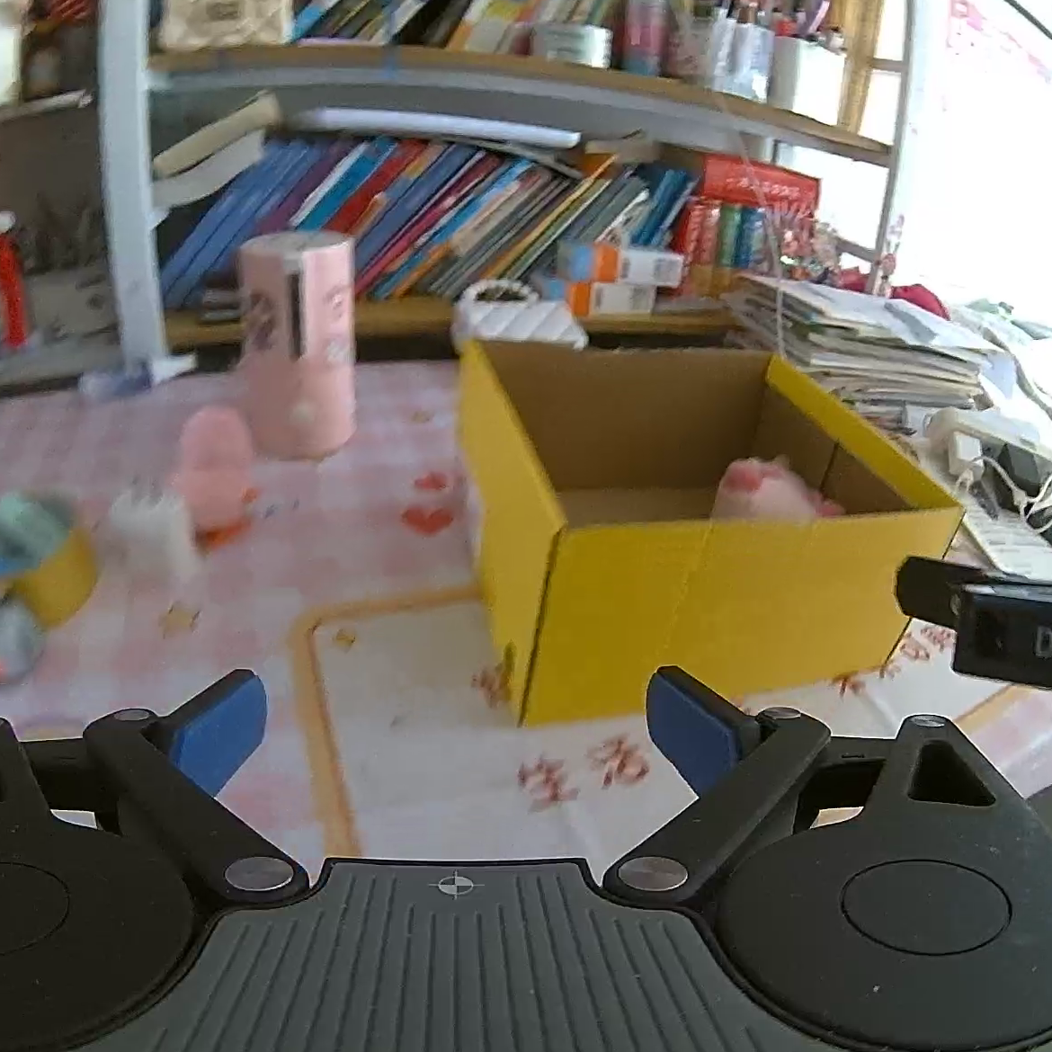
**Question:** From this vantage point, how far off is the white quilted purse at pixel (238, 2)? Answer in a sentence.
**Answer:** Seen from the camera, the white quilted purse at pixel (238, 2) lies at a depth of 0.46 meters.

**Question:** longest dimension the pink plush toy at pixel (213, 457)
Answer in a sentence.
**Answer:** The actual length of the pink plush toy at pixel (213, 457) is close to 0.08 meters.

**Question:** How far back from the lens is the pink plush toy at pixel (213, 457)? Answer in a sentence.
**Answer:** The z-distance from the camera to the pink plush toy at pixel (213, 457) is 0.40 meters.

